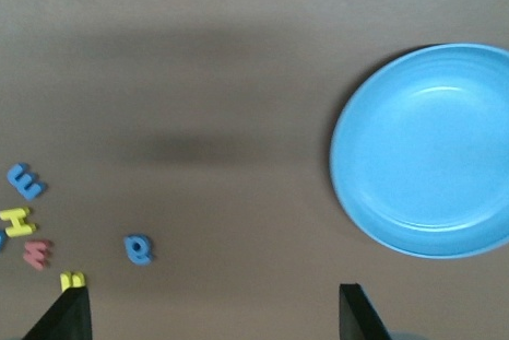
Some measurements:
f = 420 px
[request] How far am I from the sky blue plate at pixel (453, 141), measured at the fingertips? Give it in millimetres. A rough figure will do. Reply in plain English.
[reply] It's 302 millimetres.
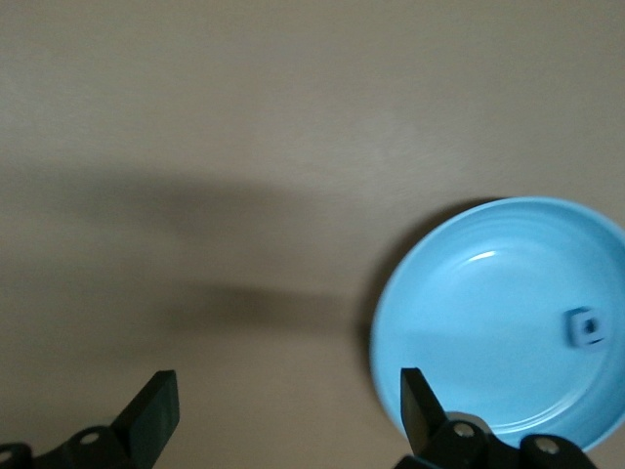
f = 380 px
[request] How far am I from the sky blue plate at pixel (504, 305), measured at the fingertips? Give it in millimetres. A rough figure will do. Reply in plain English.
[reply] It's 184 millimetres.
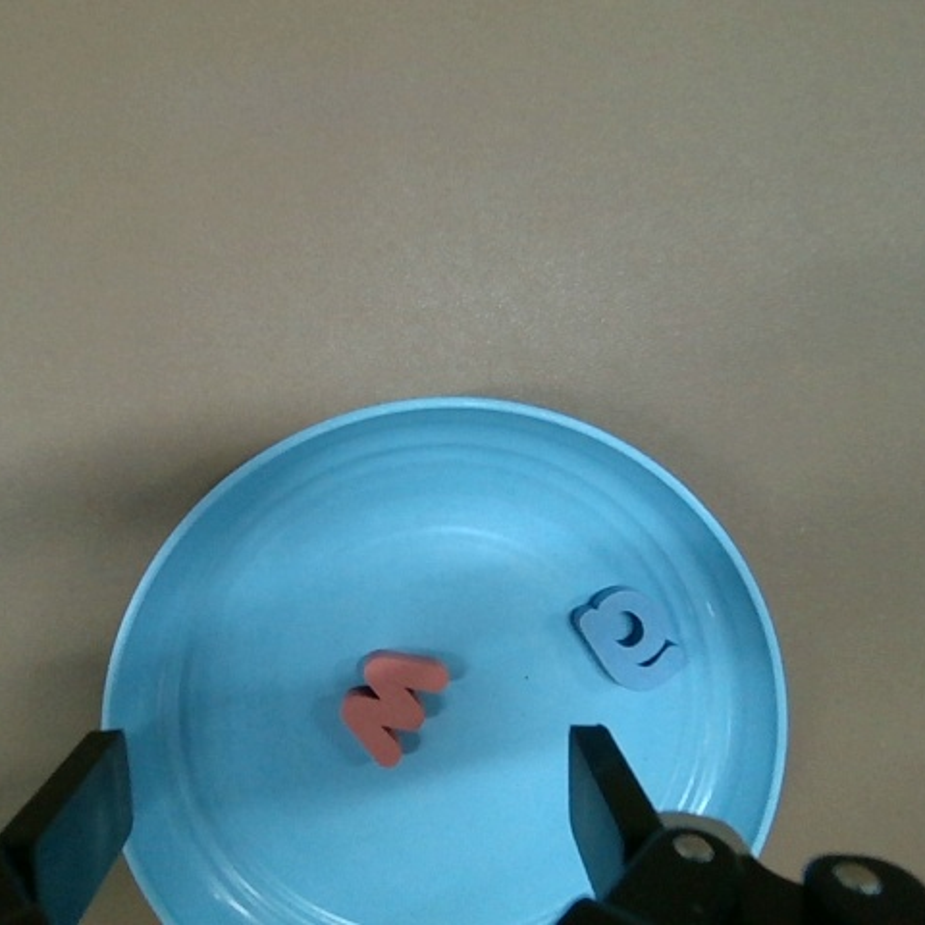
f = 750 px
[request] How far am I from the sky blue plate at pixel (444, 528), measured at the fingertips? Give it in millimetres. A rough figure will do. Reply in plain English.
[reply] It's 79 millimetres.
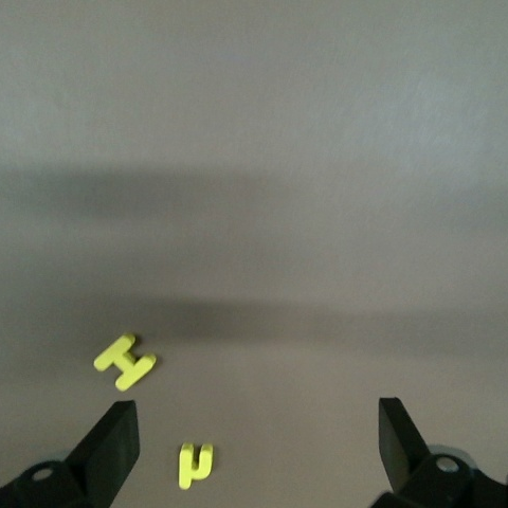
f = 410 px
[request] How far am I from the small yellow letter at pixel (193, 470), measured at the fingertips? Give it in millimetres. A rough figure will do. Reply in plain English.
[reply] It's 176 millimetres.
